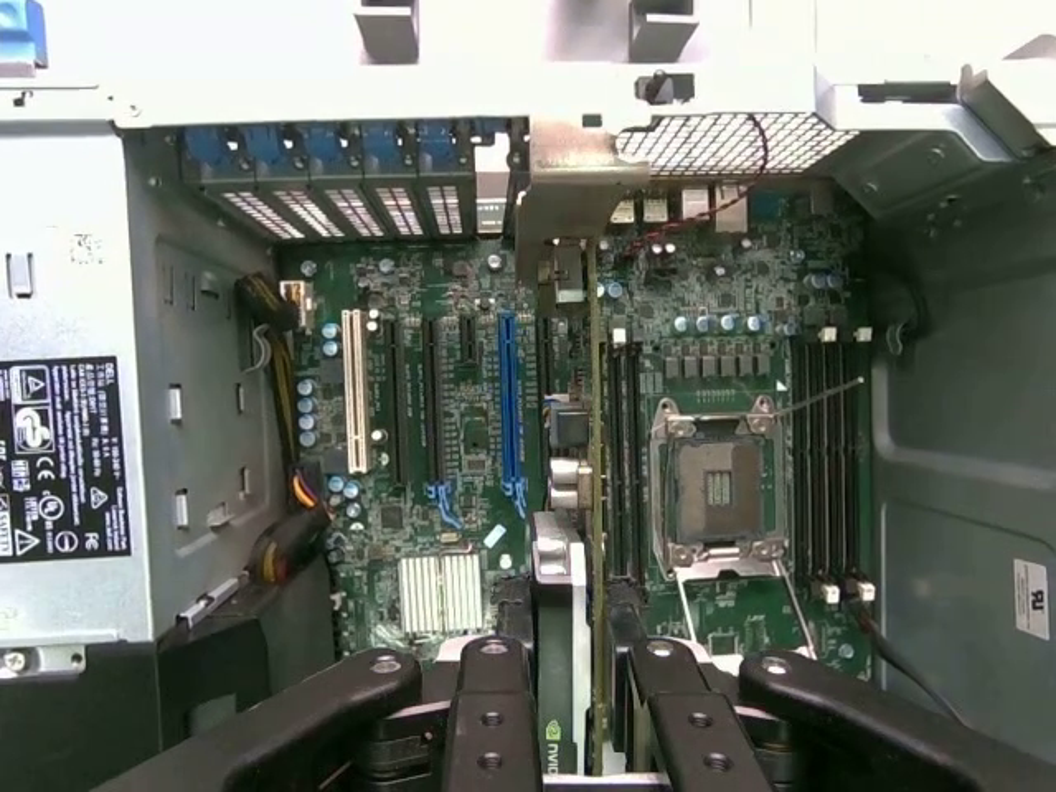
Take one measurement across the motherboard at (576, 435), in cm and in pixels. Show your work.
Physical span ≈ 31.8 cm
Opposite edges: (299, 438), (868, 433)
Apparent span = sqrt((868 - 299)^2 + (438 - 433)^2) = 569 px
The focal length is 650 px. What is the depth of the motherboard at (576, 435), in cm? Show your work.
Distance from the camera = focal length * physical span / apparent span = 650 * 31.8 / 569 = 36.3 cm
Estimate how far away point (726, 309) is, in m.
0.363
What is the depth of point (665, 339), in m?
0.361
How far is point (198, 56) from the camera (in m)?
0.361
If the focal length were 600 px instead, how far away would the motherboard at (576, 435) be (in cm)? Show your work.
Distance from the camera = focal length * physical span / apparent span = 600 * 31.8 / 569 = 33.5 cm
